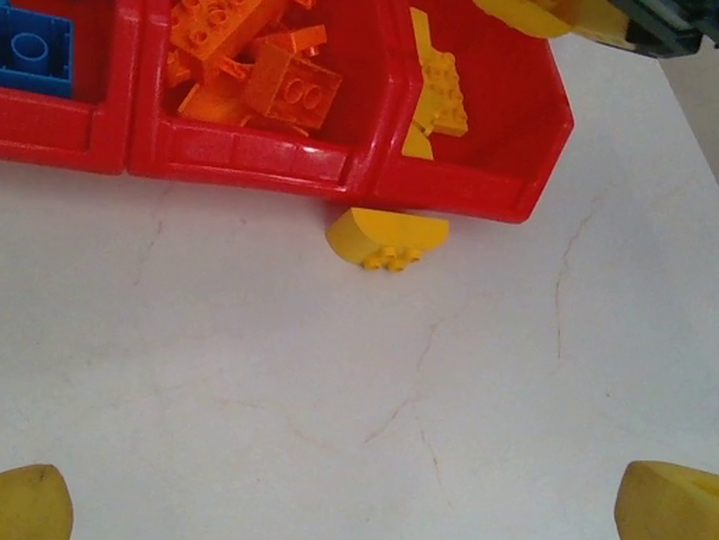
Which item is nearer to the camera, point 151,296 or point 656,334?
point 151,296

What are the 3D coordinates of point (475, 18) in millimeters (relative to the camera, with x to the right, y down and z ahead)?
(80, -175, 390)

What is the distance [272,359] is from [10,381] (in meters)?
0.114

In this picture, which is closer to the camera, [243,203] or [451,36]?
[243,203]

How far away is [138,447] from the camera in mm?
228

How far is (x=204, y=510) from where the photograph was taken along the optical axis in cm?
23.2

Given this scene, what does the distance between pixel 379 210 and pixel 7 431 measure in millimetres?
211

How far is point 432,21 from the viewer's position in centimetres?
39.4

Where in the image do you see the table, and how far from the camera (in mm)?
[263, 401], 262 mm

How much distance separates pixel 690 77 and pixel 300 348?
579 millimetres

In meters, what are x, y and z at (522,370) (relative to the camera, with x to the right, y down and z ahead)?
(0.104, 0.064, 0.353)

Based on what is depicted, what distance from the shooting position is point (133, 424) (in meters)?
0.230

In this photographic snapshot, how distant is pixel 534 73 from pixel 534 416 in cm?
21.3

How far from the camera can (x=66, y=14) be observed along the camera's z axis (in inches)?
10.72

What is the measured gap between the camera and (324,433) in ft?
0.893

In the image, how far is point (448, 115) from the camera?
0.378 meters

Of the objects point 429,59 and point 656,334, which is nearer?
point 429,59

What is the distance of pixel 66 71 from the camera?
0.221 metres
